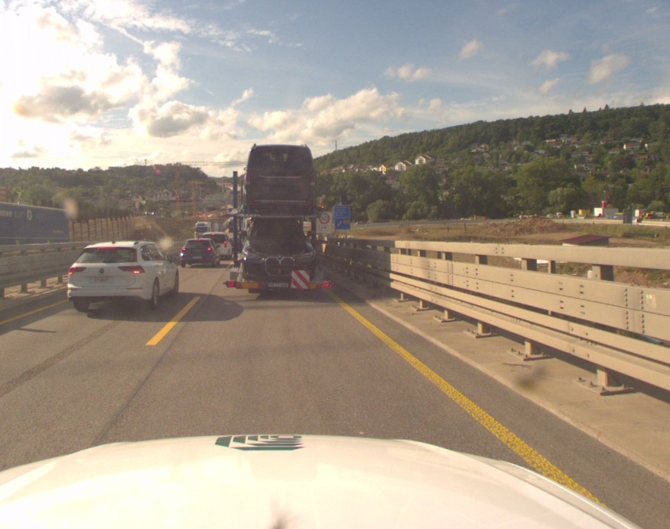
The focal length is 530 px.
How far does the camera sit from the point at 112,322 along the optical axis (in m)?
9.31

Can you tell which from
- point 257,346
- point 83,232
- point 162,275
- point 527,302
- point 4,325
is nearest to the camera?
point 527,302

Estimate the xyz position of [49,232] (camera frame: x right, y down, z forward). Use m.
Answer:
(-22.47, -2.44, 38.53)

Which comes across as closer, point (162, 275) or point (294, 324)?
point (294, 324)

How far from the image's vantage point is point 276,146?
42.4 ft

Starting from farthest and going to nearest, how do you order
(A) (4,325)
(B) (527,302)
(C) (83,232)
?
1. (C) (83,232)
2. (A) (4,325)
3. (B) (527,302)

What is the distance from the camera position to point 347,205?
66.9 metres

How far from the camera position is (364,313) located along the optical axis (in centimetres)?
1059

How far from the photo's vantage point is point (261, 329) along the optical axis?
27.9ft

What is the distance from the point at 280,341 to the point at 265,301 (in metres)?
4.49

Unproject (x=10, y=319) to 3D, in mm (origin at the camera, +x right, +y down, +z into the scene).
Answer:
(-6214, 1056, 9322)

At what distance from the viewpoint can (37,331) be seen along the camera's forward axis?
8190 millimetres

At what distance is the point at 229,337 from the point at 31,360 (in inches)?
109

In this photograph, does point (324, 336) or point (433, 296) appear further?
point (433, 296)

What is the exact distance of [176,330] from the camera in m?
8.46

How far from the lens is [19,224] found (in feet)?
111

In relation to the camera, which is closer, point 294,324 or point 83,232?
point 294,324

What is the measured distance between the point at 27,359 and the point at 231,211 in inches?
285

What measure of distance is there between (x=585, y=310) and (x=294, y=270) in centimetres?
772

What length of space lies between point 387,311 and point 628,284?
6.04m

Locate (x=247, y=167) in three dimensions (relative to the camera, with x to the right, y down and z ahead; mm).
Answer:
(-2217, -2379, 12767)

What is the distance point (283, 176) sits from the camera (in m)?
13.0

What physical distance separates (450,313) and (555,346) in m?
3.55
